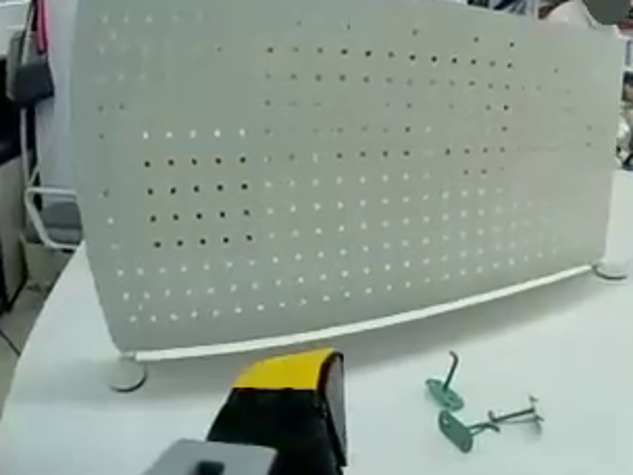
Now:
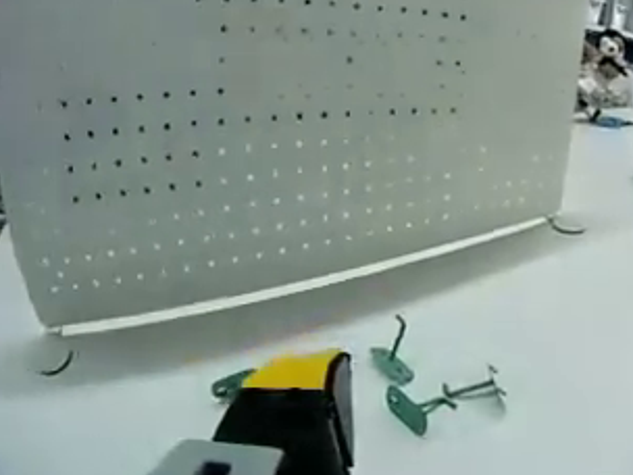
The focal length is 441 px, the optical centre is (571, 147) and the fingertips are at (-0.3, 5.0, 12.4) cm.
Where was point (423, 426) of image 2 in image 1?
[469, 446]
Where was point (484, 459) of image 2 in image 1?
out of view
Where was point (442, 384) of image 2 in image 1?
[488, 411]
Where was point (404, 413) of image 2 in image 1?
[454, 435]
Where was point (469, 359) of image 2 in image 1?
[514, 390]
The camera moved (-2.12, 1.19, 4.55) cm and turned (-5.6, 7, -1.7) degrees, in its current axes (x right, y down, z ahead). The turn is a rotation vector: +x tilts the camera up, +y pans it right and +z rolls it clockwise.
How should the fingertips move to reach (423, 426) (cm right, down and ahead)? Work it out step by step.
In image 1: (469, 446)
Lens distortion: too large to triangulate
Depth ≈ 24.0 cm
Right of the camera ≈ -9.8 cm
Down from the camera ≈ 18.6 cm
From the fingertips = (right, down, depth) − fingertips = (-9.8, 18.6, 24.0) − (-0.3, 5.0, 12.4) = (-9.5, 13.6, 11.6) cm
If I closed now, would that point be between the fingertips? no
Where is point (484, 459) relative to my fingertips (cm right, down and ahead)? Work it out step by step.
In image 1: out of view, so can't triangulate
Depth ≈ 23.4 cm
Right of the camera ≈ -5.7 cm
Down from the camera ≈ 20.6 cm
From the fingertips = (right, down, depth) − fingertips = (-5.7, 20.6, 23.4) − (-0.3, 5.0, 12.4) = (-5.4, 15.6, 11.0) cm
If I closed now, would that point be between the fingertips? no
